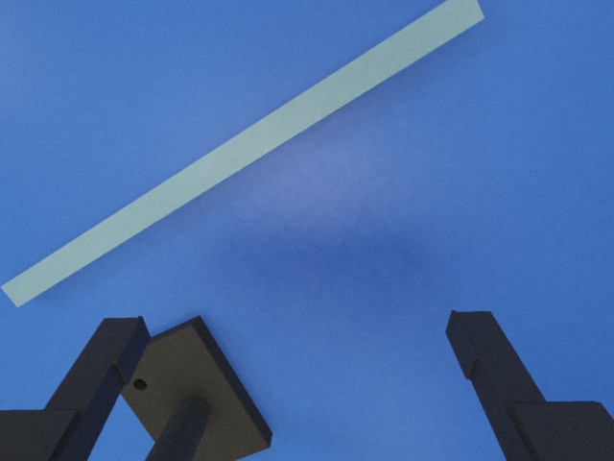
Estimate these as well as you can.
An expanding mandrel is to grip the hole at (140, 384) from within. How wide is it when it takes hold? 0.8 cm
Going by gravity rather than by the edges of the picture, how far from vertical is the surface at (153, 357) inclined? 90 deg
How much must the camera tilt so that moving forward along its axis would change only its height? 14 deg
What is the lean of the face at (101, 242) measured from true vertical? 90 deg
